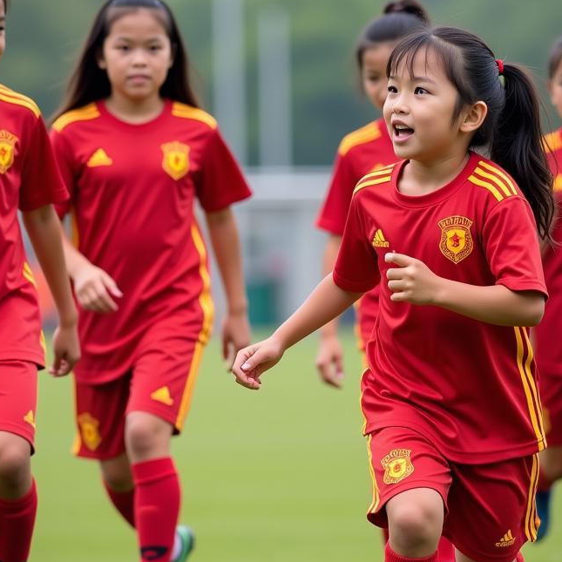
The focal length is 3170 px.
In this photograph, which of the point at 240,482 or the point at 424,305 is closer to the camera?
the point at 424,305

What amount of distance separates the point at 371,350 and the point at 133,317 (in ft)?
13.0

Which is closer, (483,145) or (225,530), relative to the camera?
(483,145)

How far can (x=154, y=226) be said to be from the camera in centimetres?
1374

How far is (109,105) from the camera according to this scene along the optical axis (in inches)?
559

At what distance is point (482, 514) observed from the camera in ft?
31.1

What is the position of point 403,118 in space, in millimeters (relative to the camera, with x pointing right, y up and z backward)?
(362, 477, -9360)

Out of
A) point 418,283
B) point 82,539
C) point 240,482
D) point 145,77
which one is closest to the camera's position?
point 418,283

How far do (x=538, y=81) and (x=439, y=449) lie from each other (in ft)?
5.52

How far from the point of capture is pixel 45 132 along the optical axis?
11774 mm

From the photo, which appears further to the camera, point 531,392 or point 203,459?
point 203,459

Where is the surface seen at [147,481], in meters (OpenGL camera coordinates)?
(-0.55, -0.83, -13.08)

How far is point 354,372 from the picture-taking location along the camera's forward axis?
47355mm

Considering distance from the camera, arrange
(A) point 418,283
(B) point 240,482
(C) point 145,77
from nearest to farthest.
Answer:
(A) point 418,283, (C) point 145,77, (B) point 240,482

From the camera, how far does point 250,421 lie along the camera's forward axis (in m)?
36.3

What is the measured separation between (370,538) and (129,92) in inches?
230

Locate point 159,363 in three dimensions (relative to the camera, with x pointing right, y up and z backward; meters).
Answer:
(-0.51, -0.35, -13.30)

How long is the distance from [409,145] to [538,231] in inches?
26.6

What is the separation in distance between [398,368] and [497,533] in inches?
22.7

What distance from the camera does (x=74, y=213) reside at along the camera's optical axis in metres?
14.0

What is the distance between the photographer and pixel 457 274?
9.37m

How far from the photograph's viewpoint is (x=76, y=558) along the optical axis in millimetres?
17900

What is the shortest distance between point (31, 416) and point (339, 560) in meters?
6.20
